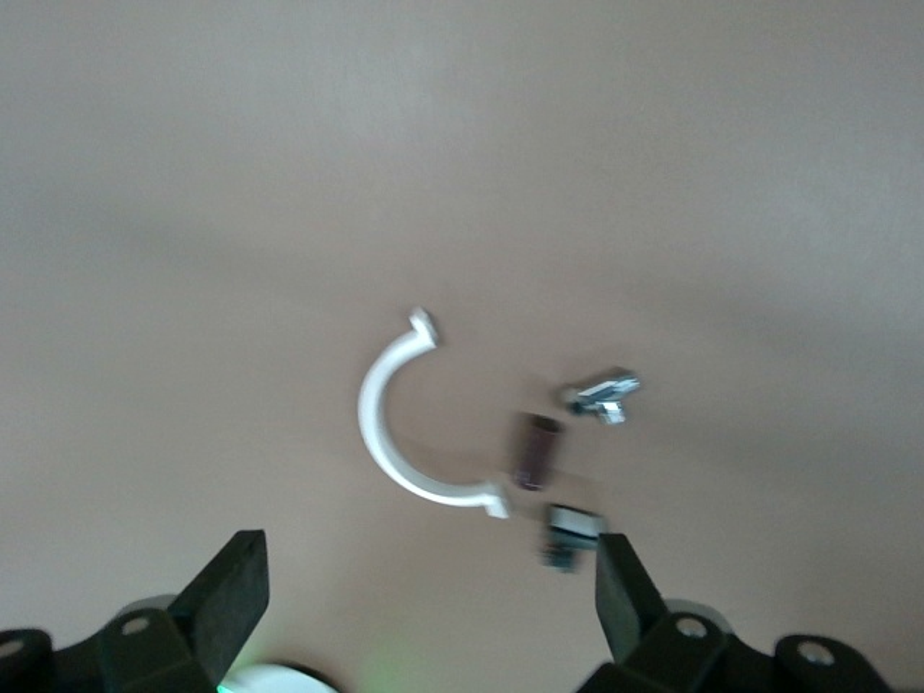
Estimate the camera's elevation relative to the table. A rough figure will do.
46 centimetres
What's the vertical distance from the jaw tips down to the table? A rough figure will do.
33 centimetres
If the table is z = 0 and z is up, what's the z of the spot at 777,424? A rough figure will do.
0 centimetres
